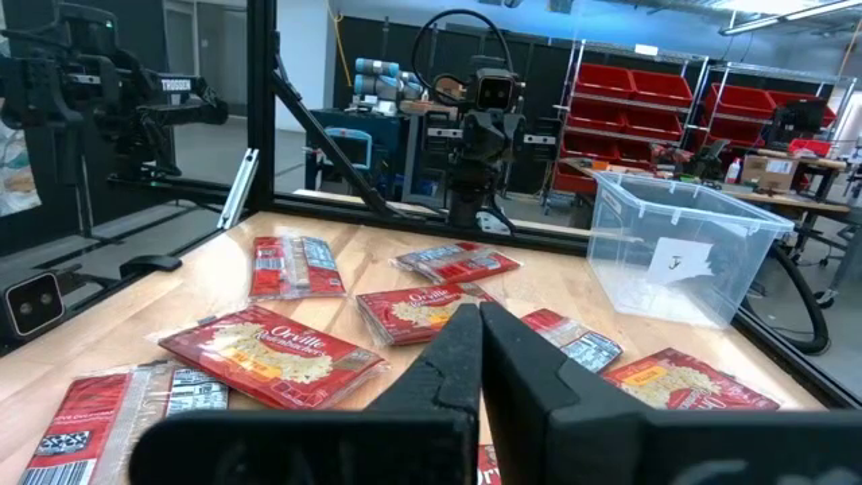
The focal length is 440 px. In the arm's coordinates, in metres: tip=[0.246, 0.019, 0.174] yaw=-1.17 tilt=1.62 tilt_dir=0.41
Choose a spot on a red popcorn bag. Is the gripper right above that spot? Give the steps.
Red popcorn bag: at (276, 359)
Going straight down, the gripper lands: below the picture
Error right in the picture ~ -0.119 m
Error up in the picture ~ 0.211 m
Picture right, in the arm's axes = (cos(yaw), sin(yaw)) = (cos(-1.17), sin(-1.17)) = (0.390, -0.921)
Picture up, in the arm's axes = (-sin(yaw), cos(yaw)) = (0.921, 0.390)
Move = error right * picture right + error up * picture up = -0.119 * (0.390, -0.921) + 0.211 * (0.921, 0.390) = (0.148, 0.192) m
Goal = tip + move = (0.246, 0.019) + (0.148, 0.192) = (0.394, 0.211) m
Distance to move = sqrt(0.148**2 + 0.192**2) = 0.242 m
Lined up (within 0.02 m)? 0.242 >= 0.02, so no
